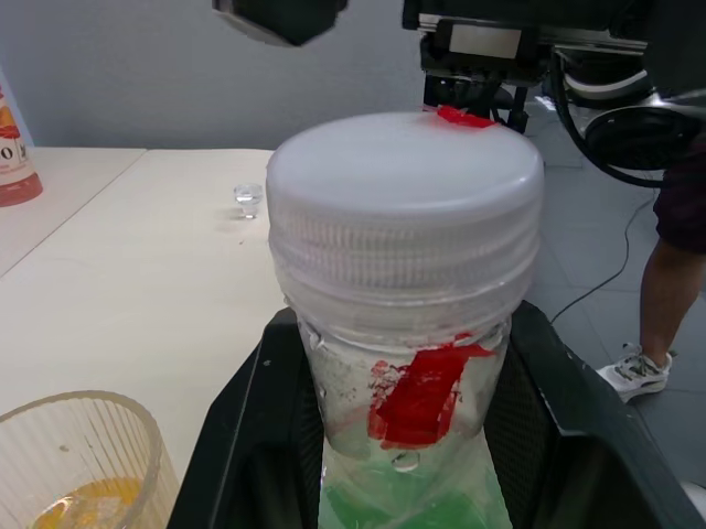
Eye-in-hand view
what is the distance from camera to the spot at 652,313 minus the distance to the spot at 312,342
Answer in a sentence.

Taking the spot at 312,342 as the reference, the spot at 652,313 is farther away by 107.1 centimetres.

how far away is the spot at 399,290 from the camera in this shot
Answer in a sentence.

The distance from the camera to the spot at 399,290 is 5.1 centimetres.

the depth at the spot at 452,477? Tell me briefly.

The spot at 452,477 is at a depth of 7.9 centimetres.

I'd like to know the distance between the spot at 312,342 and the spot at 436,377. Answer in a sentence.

Between the spot at 312,342 and the spot at 436,377, the distance is 1.8 centimetres.

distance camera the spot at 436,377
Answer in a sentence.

Relative to the camera, the spot at 436,377 sits at a depth of 5.8 centimetres.

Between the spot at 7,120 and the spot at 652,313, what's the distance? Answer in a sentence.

Between the spot at 7,120 and the spot at 652,313, the distance is 137.3 centimetres.

